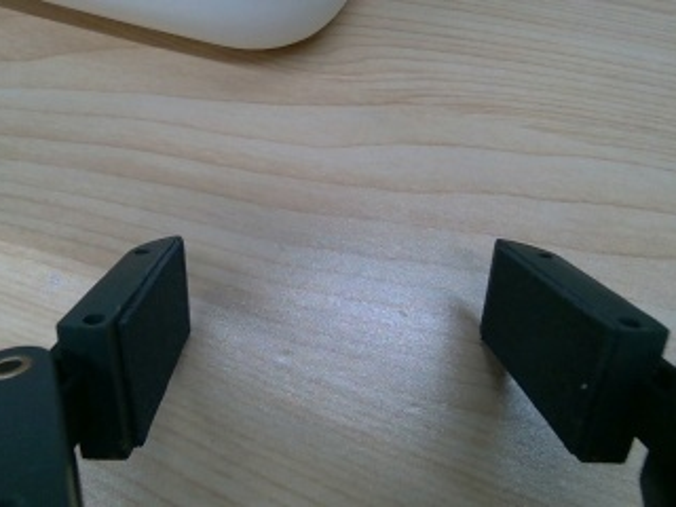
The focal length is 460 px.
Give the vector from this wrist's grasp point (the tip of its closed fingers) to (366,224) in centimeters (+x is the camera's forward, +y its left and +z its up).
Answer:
(0.5, -0.8, 1.4)

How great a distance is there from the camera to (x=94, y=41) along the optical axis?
144 mm

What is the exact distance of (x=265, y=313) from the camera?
0.104 m

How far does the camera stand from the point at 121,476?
86 millimetres

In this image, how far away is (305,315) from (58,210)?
0.070 m

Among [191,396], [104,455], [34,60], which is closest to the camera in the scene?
[104,455]

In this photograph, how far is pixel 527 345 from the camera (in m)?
0.082

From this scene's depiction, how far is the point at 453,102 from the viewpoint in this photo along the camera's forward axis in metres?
0.141

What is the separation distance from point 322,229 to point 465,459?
60 millimetres

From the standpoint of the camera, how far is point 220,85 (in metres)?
0.138

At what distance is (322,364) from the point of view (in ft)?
0.327

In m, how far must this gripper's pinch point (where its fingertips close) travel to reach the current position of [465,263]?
0.032

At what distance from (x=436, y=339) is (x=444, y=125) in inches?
2.57

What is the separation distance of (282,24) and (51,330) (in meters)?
0.102

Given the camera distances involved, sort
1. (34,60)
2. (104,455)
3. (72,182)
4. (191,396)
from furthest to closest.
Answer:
(34,60)
(72,182)
(191,396)
(104,455)

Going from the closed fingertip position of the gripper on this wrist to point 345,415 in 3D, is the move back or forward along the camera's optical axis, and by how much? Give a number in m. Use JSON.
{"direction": "back", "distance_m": 0.018}

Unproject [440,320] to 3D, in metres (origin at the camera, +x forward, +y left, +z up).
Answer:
(0.107, -0.023, -0.015)

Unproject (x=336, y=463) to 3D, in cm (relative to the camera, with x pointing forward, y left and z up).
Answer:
(9.0, 0.0, -4.1)

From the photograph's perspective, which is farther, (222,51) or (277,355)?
(222,51)

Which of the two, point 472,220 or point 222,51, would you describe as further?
point 222,51

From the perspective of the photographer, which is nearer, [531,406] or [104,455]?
[104,455]

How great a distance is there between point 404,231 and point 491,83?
6.3cm

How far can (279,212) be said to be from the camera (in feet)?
0.386

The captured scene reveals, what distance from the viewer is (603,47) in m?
0.159

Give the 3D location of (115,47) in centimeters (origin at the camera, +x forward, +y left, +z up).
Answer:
(14.3, 7.3, 6.7)

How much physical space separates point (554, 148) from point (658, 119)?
0.036 meters

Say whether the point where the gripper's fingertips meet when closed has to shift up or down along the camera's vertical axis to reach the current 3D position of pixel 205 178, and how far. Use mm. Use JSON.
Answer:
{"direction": "up", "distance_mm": 27}
